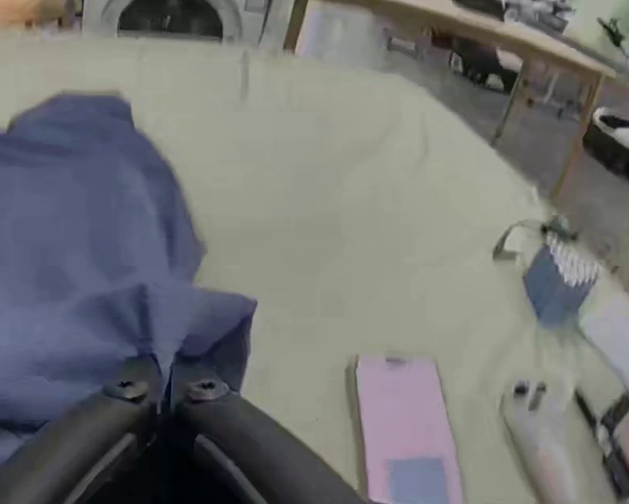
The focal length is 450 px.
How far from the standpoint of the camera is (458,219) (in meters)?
0.624

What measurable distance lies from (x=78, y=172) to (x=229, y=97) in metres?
0.361

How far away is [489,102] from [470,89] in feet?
0.821

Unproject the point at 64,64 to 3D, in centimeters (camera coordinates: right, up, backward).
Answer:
(-42.9, 32.7, -66.2)

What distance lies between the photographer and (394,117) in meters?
0.860

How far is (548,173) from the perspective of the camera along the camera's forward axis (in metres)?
2.825

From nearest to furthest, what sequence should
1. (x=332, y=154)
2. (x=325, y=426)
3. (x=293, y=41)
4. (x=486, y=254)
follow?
1. (x=325, y=426)
2. (x=486, y=254)
3. (x=332, y=154)
4. (x=293, y=41)

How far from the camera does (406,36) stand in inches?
193.75

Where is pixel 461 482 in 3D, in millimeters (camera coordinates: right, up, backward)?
(121, -174, -320)

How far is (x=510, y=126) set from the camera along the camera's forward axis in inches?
129.99

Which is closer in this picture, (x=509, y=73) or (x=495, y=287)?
(x=495, y=287)

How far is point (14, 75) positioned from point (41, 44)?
0.671ft

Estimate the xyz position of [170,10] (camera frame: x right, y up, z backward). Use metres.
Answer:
(-0.425, 0.762, -1.242)

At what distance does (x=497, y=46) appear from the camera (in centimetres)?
157.1

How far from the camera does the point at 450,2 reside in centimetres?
186.7

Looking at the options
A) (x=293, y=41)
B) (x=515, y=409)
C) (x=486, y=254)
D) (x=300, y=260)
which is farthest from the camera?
(x=293, y=41)

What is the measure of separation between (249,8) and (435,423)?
4.346ft

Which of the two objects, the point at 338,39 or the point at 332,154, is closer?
the point at 332,154

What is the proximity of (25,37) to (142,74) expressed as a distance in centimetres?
33.0

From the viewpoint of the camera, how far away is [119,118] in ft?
1.680

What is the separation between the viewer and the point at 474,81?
12.814 ft

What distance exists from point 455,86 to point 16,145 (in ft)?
13.040

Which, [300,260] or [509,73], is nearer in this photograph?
[300,260]
